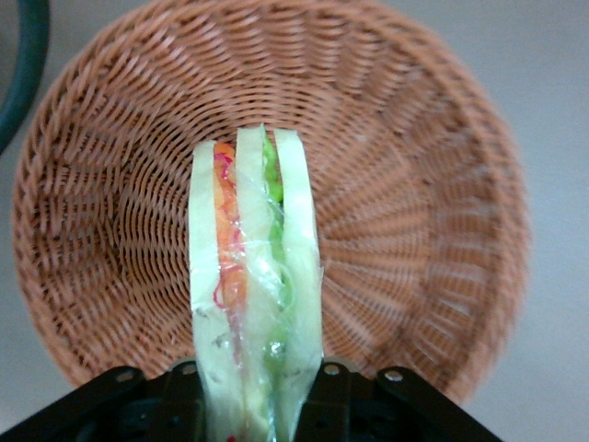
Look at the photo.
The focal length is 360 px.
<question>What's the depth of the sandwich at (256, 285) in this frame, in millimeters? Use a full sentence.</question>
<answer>In this image, the depth of the sandwich at (256, 285) is roughly 114 millimeters.</answer>
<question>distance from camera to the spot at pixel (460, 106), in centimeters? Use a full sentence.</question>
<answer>The distance from the camera to the spot at pixel (460, 106) is 18.1 centimeters.</answer>
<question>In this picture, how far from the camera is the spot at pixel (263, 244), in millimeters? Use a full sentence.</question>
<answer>Along the camera's viewing axis, the spot at pixel (263, 244) is 119 millimeters out.</answer>
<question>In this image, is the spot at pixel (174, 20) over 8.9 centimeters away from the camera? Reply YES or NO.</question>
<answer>YES</answer>
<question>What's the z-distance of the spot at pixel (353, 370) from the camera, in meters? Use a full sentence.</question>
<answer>The spot at pixel (353, 370) is at a depth of 0.116 meters.</answer>
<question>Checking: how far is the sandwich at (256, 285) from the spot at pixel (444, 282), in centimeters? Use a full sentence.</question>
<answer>In the real scene, the sandwich at (256, 285) and the spot at pixel (444, 282) are separated by 15.8 centimeters, point to point.</answer>
